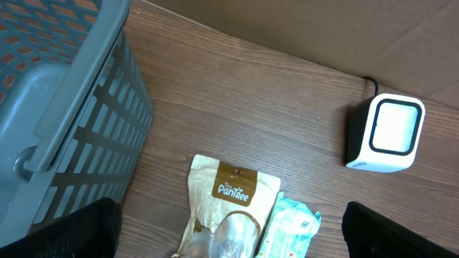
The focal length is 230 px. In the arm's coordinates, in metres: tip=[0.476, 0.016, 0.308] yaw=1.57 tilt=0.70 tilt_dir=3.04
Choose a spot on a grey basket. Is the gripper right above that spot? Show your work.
Grey basket: pixel (77, 112)
Going straight down, the gripper lands at: (213, 193)
Offset right in the image ≈ -0.096 m
Offset up in the image ≈ 0.056 m
Image right, in the arm's axes = (cos(yaw), sin(yaw)) = (cos(1.57), sin(1.57)) = (0.001, 1.000)
Image up, in the arm's axes = (-sin(yaw), cos(yaw)) = (-1.000, 0.001)
Move = offset right × image right + offset up × image up = -0.096 × (0.001, 1.000) + 0.056 × (-1.000, 0.001) = (-0.056, -0.096) m
Target = tip + move = (0.476, 0.016) + (-0.056, -0.096) = (0.420, -0.080) m
Length of the move = √((-0.056)² + (-0.096)²) = 0.111 m
Lined up (within 0.02 m)? 0.111 ≥ 0.02, so no
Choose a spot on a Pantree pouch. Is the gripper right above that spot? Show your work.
Pantree pouch: pixel (233, 190)
Going straight down, the gripper lands at: (213, 193)
Offset right in the image ≈ 0.031 m
Offset up in the image ≈ 0.005 m
Image right, in the arm's axes = (cos(yaw), sin(yaw)) = (cos(1.57), sin(1.57)) = (0.001, 1.000)
Image up, in the arm's axes = (-sin(yaw), cos(yaw)) = (-1.000, 0.001)
Move = offset right × image right + offset up × image up = 0.031 × (0.001, 1.000) + 0.005 × (-1.000, 0.001) = (-0.005, 0.031) m
Target = tip + move = (0.476, 0.016) + (-0.005, 0.031) = (0.471, 0.047) m
Length of the move = √((-0.005)² + 0.031²) = 0.031 m
Lined up (within 0.02 m)? 0.031 ≥ 0.02, so no
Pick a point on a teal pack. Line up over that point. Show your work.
Teal pack: pixel (294, 224)
Going straight down, the gripper lands at: (213, 193)
Offset right in the image ≈ 0.130 m
Offset up in the image ≈ -0.048 m
Image right, in the arm's axes = (cos(yaw), sin(yaw)) = (cos(1.57), sin(1.57)) = (0.001, 1.000)
Image up, in the arm's axes = (-sin(yaw), cos(yaw)) = (-1.000, 0.001)
Move = offset right × image right + offset up × image up = 0.130 × (0.001, 1.000) + (-0.048) × (-1.000, 0.001) = (0.048, 0.130) m
Target = tip + move = (0.476, 0.016) + (0.048, 0.130) = (0.524, 0.146) m
Length of the move = √(0.048² + 0.130²) = 0.139 m
Lined up to begin with (within 0.02 m)? 0.139 ≥ 0.02, so no
